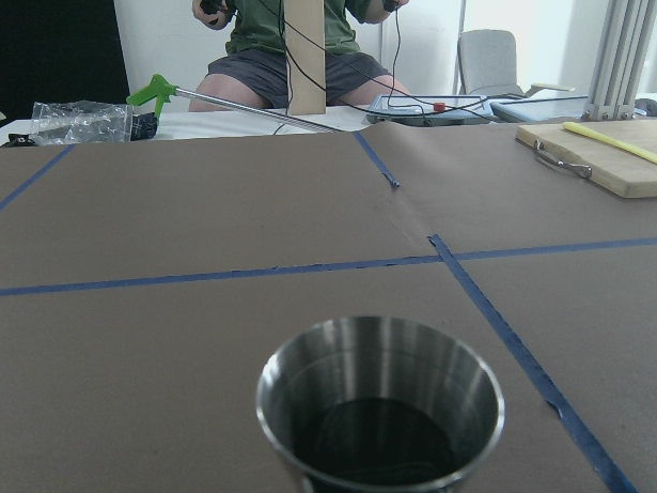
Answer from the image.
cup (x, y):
(379, 409)
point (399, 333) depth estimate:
0.163m
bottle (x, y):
no bottle in view
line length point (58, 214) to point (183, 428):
0.331m
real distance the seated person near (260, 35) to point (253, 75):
0.185m
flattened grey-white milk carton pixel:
not in view
